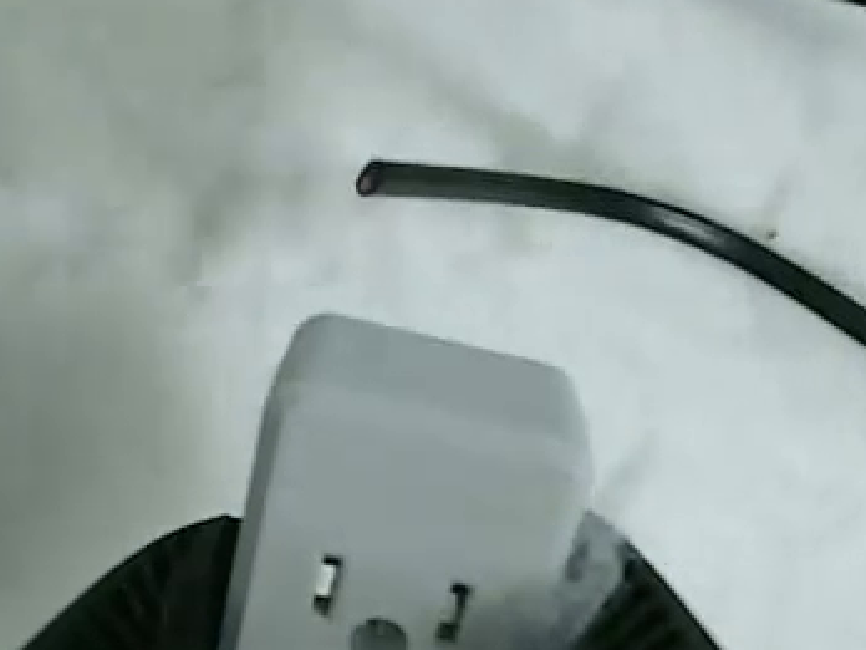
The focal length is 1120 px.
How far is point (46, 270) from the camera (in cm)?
19.0
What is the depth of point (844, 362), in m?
0.19
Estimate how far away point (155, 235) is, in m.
0.19
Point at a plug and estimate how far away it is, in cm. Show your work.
Pixel: (421, 466)
Edge pixels: (236, 565), (510, 626)
Apparent size = sqrt((510 - 236)^2 + (626 - 565)^2) = 281 px
Real size ≈ 2.9 cm
Depth = focal length * real size / apparent size = 1120 * 2.9 / 281 = 11.6 cm
